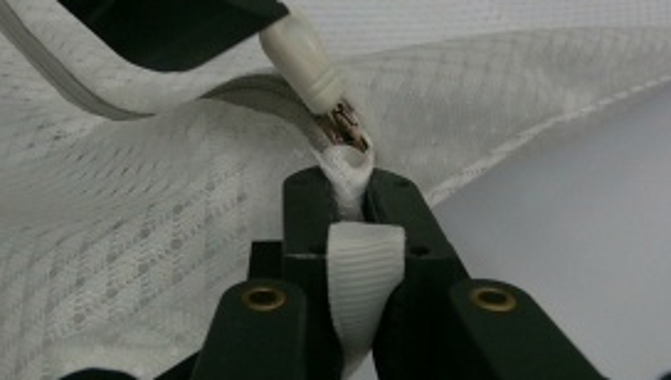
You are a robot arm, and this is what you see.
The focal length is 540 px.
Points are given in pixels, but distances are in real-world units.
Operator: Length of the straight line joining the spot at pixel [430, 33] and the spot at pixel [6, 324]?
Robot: About 22.4 cm.
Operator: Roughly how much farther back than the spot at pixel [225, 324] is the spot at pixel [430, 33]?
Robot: About 21.0 cm.
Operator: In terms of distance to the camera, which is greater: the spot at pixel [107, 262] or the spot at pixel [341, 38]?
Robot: The spot at pixel [341, 38].
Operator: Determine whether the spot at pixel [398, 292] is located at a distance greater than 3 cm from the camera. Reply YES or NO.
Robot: YES.
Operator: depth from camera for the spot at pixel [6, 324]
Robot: About 14.3 cm.
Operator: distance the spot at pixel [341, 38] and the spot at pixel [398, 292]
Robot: About 19.7 cm.
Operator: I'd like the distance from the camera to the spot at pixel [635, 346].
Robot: About 22.4 cm.
